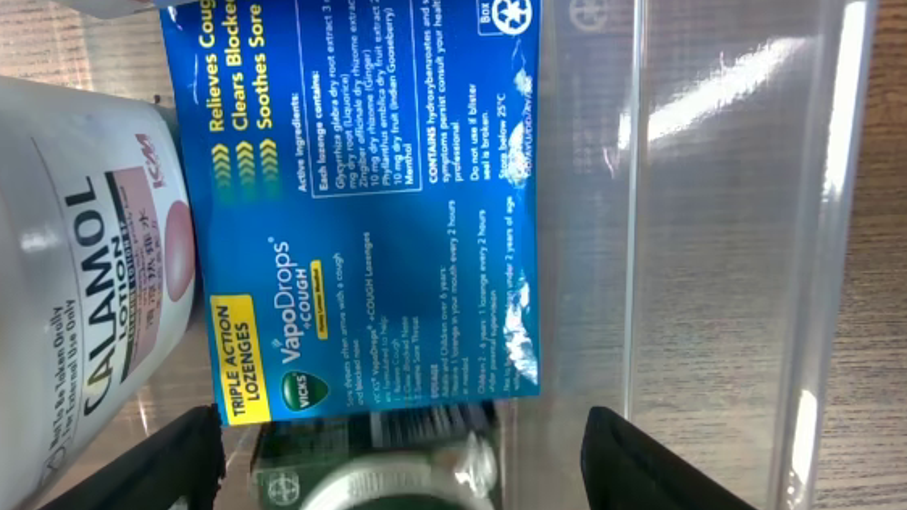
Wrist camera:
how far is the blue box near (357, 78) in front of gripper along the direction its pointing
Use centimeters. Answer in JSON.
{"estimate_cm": 4.3}
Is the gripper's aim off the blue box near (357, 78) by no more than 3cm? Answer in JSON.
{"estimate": false}
